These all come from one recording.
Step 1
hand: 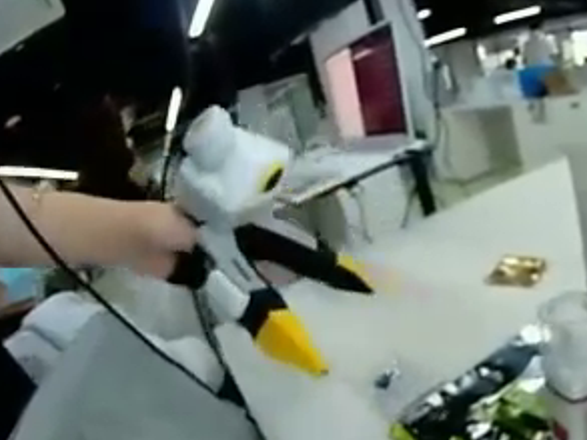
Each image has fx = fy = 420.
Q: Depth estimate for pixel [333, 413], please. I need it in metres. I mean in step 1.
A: 0.330
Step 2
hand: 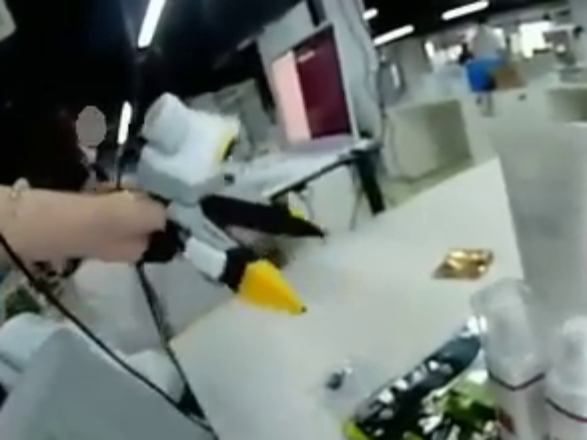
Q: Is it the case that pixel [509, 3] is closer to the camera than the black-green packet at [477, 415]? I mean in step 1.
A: No.
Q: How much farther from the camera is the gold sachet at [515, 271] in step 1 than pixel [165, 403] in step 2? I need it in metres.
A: 0.061
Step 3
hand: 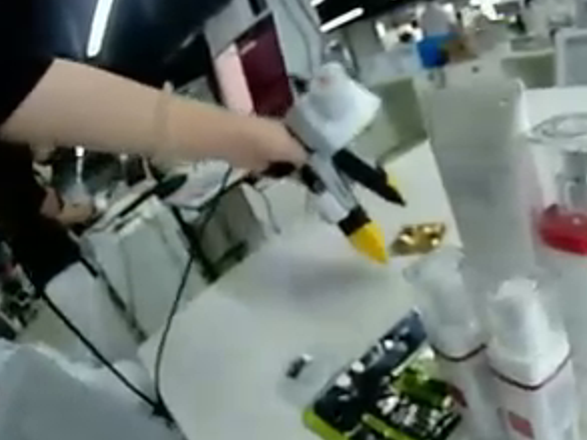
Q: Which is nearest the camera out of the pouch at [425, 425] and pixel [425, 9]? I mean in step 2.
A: pouch at [425, 425]
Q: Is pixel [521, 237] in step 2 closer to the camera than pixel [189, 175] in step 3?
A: Yes.
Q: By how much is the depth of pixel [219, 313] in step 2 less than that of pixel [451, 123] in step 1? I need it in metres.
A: 2.700
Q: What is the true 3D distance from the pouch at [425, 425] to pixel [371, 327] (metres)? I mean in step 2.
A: 0.162
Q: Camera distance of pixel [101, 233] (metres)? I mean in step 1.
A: 0.311
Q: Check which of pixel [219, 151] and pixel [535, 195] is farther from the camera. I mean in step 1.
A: pixel [535, 195]
